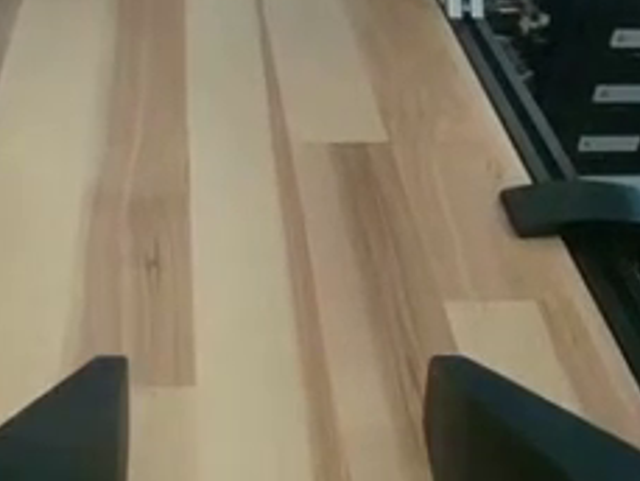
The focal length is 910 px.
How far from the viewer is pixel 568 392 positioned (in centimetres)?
29.8

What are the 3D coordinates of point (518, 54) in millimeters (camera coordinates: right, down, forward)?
(134, -128, 645)

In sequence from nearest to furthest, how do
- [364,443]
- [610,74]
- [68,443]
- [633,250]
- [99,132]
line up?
[68,443] → [364,443] → [633,250] → [99,132] → [610,74]

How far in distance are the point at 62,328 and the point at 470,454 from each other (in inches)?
8.99

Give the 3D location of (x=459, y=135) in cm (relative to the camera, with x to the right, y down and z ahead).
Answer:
(6.0, -4.6, 41.1)

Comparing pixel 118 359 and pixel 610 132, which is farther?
pixel 610 132

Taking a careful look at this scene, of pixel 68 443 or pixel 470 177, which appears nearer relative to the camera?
pixel 68 443

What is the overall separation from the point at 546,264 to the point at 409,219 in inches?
2.09

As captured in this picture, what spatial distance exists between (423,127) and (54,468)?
357 millimetres

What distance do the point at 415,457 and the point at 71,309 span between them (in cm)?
12.5

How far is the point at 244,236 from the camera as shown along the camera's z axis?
34.4cm

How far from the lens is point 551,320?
1.061 ft

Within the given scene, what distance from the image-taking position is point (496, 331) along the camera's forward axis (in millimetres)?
317

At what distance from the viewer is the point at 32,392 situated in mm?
276

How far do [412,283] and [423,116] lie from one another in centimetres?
11.6

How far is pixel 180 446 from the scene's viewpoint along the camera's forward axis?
0.875 ft

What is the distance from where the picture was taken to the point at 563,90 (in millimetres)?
659

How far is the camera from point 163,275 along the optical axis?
323mm

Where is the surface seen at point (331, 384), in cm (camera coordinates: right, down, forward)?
(0.3, 4.6, 29.2)

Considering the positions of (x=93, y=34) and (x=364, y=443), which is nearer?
(x=364, y=443)

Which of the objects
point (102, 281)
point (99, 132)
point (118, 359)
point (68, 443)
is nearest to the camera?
point (68, 443)

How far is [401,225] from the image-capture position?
14.12 inches

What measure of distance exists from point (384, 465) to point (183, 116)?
201 millimetres
